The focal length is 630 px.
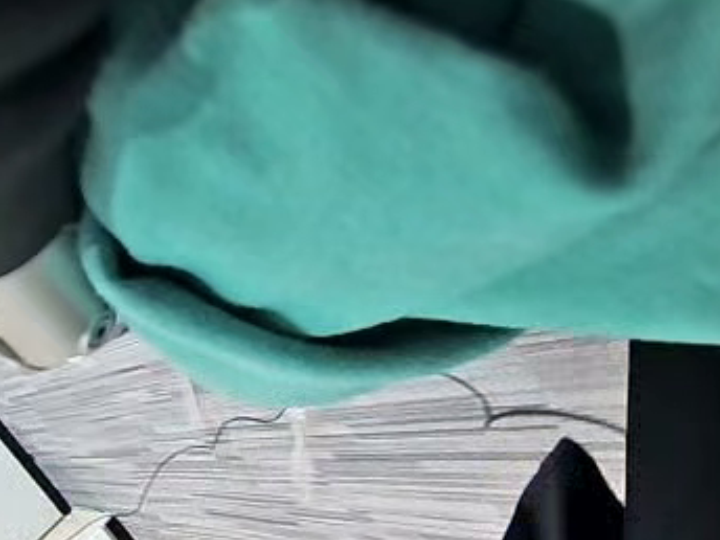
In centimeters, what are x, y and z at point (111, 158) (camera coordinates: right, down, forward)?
(-3.9, -1.8, 9.4)

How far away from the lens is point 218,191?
3.64 inches

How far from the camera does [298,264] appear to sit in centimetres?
9.7

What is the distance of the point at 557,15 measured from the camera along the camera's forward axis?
0.277 feet

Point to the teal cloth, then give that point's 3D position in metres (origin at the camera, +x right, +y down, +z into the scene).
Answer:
(440, 109), at (0.010, -0.020, 0.082)

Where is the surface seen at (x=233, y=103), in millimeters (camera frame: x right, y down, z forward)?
(-18, -23, 87)

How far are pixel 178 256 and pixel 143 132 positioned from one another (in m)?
0.02

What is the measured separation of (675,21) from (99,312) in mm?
112

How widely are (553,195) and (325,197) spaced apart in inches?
1.15

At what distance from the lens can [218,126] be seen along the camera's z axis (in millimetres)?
89

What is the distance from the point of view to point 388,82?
81 millimetres

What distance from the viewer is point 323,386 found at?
0.363 ft

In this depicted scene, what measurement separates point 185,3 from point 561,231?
2.31 inches

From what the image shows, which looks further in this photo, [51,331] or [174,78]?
[51,331]

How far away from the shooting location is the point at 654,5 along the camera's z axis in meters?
0.08

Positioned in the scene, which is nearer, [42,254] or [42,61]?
[42,61]

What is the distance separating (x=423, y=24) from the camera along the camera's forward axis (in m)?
0.08
